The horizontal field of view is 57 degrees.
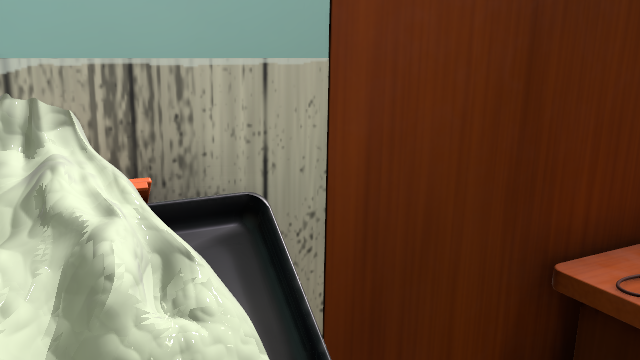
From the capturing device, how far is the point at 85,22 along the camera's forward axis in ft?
1.05

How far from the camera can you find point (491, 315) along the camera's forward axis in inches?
21.22

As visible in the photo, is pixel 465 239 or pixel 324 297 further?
pixel 465 239

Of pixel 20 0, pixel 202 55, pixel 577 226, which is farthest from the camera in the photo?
pixel 577 226

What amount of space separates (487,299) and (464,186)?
4.58 inches

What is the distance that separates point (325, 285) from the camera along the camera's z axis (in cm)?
44.0

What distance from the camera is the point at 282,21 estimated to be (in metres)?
0.38

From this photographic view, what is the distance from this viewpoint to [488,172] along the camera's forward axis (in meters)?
0.50

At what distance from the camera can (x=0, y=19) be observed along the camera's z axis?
30.2 cm

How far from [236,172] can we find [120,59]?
0.328ft

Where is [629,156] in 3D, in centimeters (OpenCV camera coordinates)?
(30.9, -2.3, 58.7)

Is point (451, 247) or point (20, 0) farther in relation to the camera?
point (451, 247)

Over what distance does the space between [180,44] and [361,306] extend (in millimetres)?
242

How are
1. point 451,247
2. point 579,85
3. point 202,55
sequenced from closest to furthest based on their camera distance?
1. point 202,55
2. point 451,247
3. point 579,85

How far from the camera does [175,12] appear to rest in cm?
34.3

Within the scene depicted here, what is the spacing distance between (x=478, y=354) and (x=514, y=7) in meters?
0.31

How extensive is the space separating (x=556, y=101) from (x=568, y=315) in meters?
0.23

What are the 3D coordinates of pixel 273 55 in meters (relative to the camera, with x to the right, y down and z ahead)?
(-0.030, -0.080, 0.379)

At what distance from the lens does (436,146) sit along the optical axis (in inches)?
18.22

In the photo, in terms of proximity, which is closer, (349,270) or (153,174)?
(153,174)

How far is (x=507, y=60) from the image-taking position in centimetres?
47.9

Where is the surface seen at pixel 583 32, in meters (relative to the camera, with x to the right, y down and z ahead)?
(0.231, -0.129, 0.515)

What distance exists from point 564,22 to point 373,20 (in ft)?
0.64
